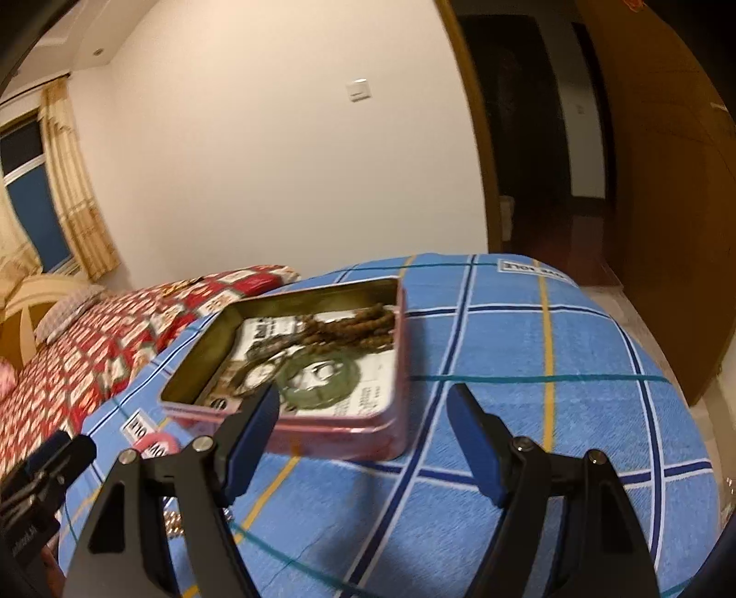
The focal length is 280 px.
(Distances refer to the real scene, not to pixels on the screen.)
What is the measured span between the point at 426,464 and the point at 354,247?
133.0 cm

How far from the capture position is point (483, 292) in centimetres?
25.4

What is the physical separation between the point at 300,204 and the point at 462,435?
142.8cm

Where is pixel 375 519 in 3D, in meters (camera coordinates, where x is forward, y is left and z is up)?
(0.123, -0.009, -0.112)

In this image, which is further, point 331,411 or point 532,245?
point 532,245

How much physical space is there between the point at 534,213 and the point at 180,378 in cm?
293.6

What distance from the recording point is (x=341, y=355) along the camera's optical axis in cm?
23.1

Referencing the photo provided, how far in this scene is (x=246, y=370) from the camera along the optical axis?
24.7 cm

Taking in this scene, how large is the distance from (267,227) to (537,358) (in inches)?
60.62

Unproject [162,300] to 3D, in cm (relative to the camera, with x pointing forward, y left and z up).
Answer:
(56.0, 47.6, 3.2)

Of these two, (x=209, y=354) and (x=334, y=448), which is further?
(x=209, y=354)

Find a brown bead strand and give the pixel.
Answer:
[359,322]

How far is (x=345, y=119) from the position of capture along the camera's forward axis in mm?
1030

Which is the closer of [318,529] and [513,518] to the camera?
[513,518]

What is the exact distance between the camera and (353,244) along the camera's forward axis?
1394mm

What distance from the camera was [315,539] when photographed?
0.119m

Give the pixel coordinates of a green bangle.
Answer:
(318,377)

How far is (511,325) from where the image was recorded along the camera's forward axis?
210 mm

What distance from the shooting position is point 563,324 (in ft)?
0.612
